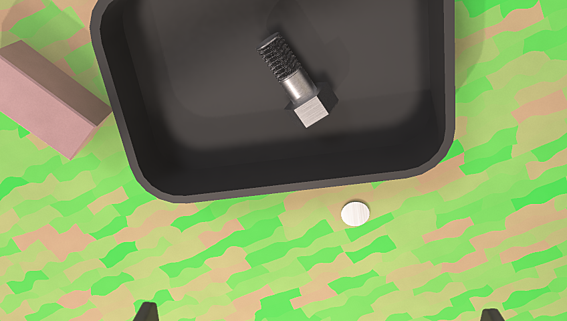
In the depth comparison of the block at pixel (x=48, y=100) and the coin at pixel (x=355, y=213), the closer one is the block.
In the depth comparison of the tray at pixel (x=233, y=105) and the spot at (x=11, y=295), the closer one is the tray at pixel (x=233, y=105).
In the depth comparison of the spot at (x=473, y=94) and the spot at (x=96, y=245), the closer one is the spot at (x=473, y=94).
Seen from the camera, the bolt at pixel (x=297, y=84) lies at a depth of 13 inches.
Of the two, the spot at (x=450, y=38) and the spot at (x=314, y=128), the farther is the spot at (x=314, y=128).
